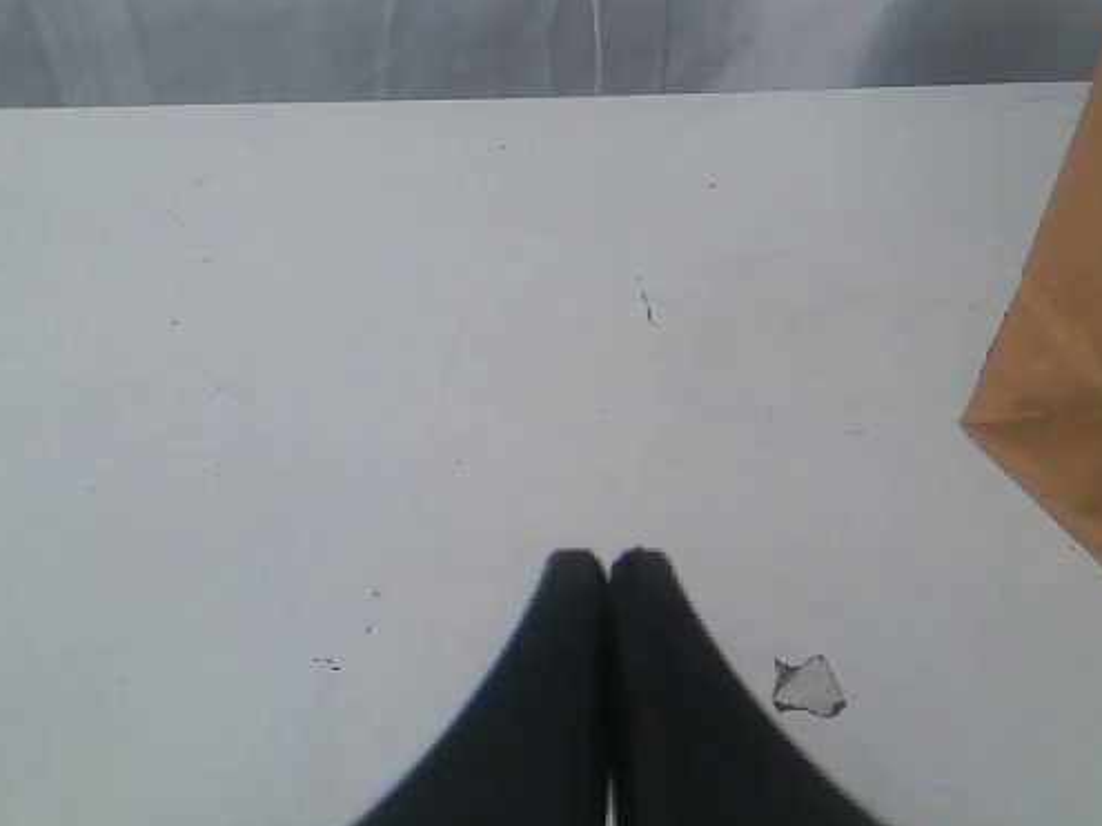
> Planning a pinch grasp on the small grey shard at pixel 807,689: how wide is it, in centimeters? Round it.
2 cm
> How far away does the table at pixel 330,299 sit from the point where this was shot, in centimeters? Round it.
50 cm
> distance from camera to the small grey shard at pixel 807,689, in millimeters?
319 mm
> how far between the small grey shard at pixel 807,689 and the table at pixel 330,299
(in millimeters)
283 mm
